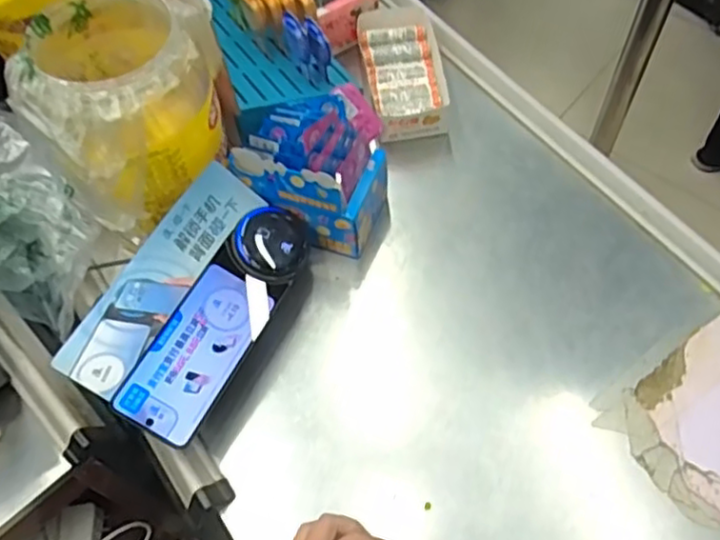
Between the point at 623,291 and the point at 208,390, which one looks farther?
the point at 623,291

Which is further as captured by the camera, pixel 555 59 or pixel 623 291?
pixel 555 59

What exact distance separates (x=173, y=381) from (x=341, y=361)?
0.160m

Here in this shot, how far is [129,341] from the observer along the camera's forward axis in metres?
0.575

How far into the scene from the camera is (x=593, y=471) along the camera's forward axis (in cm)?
56.6

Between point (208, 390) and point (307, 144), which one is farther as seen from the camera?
point (307, 144)

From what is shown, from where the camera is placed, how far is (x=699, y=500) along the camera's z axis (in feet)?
1.823

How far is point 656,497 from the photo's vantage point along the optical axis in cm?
55.7

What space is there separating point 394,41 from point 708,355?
0.496 metres

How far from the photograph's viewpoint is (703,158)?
175.2 cm

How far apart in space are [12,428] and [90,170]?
0.927 feet

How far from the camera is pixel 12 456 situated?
1.996 feet

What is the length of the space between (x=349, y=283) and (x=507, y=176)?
0.216 m

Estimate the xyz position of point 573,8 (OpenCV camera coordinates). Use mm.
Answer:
(704, -862, 2171)

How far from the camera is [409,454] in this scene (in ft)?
1.916

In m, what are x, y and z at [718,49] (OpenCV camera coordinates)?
(1.079, -0.665, 1.981)

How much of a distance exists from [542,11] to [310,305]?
1.907m

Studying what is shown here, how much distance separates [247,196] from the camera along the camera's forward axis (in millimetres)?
639

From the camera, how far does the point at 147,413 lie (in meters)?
0.549

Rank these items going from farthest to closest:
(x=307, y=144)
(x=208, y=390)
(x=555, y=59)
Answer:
(x=555, y=59)
(x=307, y=144)
(x=208, y=390)

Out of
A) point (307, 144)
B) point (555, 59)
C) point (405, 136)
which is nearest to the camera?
point (307, 144)

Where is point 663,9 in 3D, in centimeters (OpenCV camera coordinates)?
(58.0, -49.9, 126.1)

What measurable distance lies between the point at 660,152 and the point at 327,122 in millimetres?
1516
